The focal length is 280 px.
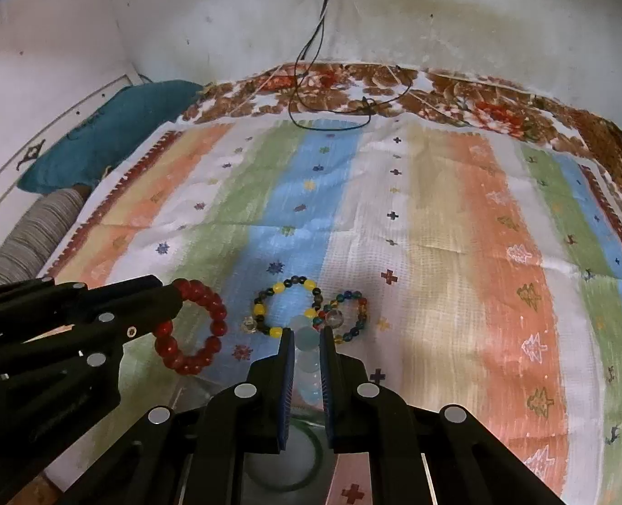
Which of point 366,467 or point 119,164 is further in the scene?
point 119,164

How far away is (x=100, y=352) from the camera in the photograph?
0.072m

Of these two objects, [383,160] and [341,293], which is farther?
[383,160]

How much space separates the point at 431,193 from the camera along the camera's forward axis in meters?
0.403

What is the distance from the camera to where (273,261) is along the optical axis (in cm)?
35.3

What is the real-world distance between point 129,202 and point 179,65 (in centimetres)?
75.1

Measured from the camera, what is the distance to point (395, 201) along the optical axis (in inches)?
15.69

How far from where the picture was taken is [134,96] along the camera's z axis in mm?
742

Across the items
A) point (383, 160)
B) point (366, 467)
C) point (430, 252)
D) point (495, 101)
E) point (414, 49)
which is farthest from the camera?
point (414, 49)

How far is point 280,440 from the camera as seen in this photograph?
0.063m

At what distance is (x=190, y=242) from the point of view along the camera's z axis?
1.292ft

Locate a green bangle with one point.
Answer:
(284, 464)

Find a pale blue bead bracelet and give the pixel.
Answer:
[307,356]

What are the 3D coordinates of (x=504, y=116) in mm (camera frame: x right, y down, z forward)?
(521, -379, 560)

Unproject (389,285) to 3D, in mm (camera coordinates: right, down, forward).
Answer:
(87, 36, 302)

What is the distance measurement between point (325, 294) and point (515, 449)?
10.59 inches

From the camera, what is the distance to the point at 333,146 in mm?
529

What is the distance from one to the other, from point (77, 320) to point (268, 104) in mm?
782

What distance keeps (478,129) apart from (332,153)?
386mm
